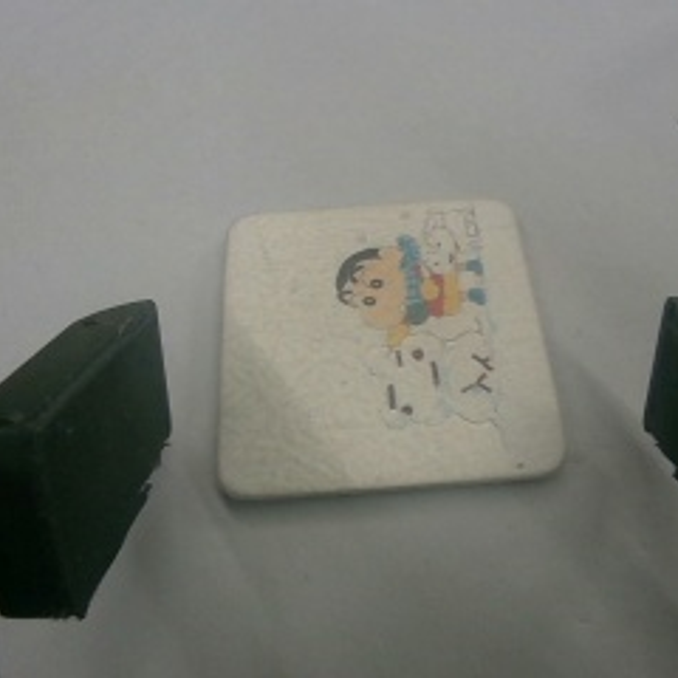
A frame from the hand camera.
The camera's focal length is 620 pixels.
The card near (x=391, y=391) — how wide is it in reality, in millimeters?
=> Probably around 55 millimeters.
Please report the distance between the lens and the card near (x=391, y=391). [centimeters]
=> Roughly 10.3 centimeters.
